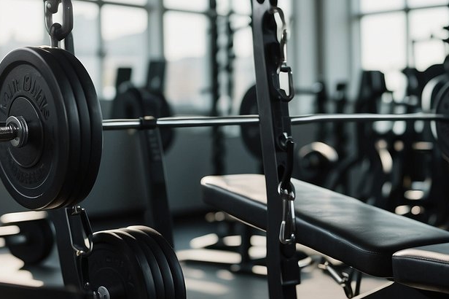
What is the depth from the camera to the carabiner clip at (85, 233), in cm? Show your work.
Edges: (76, 204), (84, 256)
Actual size across the view ~ 13.6 cm
Apparent size = sqrt((84 - 76)**2 + (256 - 204)**2) = 53 px
Focal length ~ 840 px
Depth = focal length * actual size / apparent size = 840 * 13.6 / 53 = 215.5 cm
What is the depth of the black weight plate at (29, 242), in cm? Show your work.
Edges: (4, 242), (54, 242)
Actual size across the view ~ 29.6 cm
Apparent size = 54 - 4 = 50 px
Depth = focal length * actual size / apparent size = 840 * 29.6 / 50 = 497.3 cm
